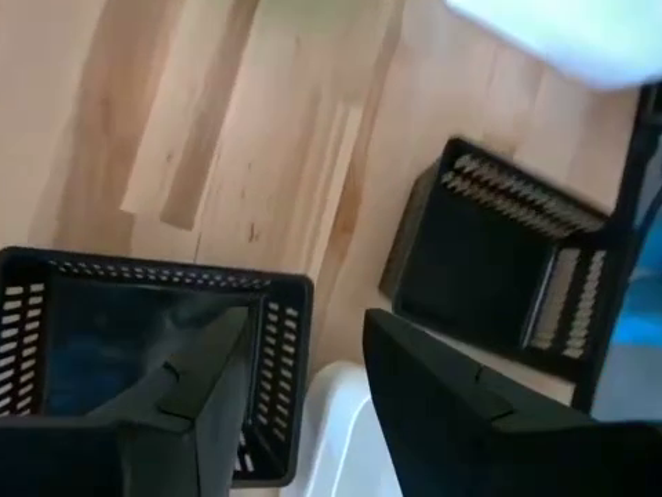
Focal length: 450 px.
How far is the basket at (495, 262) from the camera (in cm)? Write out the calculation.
Physical span ≈ 12.0 cm
Edge pixels: (473, 344), (534, 178)
Span in the image = sqrt((534 - 473)^2 + (344 - 178)^2) = 177 px
Depth = focal length * physical span / span in the image = 450 * 12.0 / 177 = 30.5 cm
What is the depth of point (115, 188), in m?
0.267
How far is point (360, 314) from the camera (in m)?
0.307
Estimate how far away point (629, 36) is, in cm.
28.5
